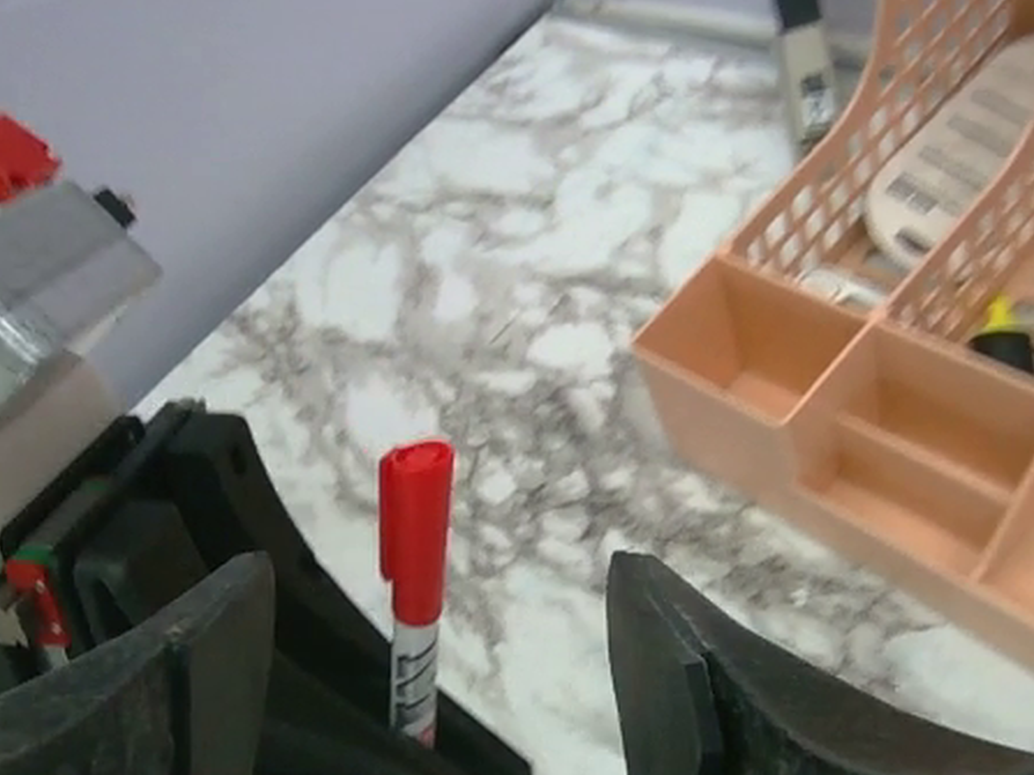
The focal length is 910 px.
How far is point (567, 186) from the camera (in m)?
0.618
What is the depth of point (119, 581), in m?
0.163
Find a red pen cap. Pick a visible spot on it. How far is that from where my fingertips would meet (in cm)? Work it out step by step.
Where the fingertips would meet: at (441, 569), depth ≈ 14.9 cm
Red pen cap: at (415, 486), depth ≈ 17.0 cm
Ahead = object depth − fingertip depth = 17.0 − 14.9 = 2.1 cm
Right of the fingertips ≈ -0.6 cm
Down from the fingertips ≈ -1.3 cm
Straight-line distance = √(ahead² + right² + down²) = √(2.1² + (-0.6)² + (-1.3)²) = 2.5 cm
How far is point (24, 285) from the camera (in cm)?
14.0
